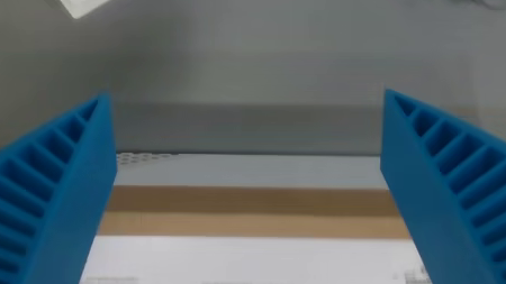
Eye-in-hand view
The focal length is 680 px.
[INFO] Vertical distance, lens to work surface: 340 mm
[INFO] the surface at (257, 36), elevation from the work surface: 0 mm
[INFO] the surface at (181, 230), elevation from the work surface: 61 mm
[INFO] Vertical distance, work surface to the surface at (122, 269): 62 mm
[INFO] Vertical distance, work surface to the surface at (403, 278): 62 mm
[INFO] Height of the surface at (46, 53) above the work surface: 0 mm
